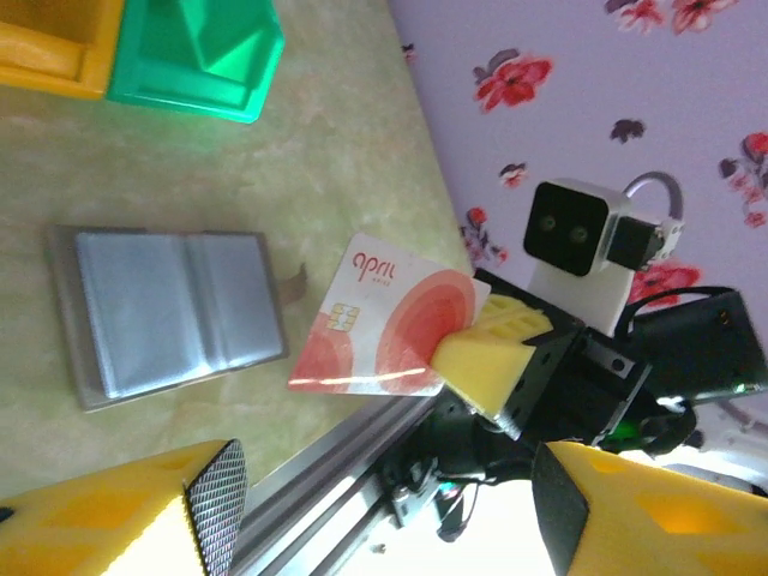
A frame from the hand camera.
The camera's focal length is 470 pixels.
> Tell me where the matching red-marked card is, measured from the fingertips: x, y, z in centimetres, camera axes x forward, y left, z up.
(6.6, -0.2, 2.5)
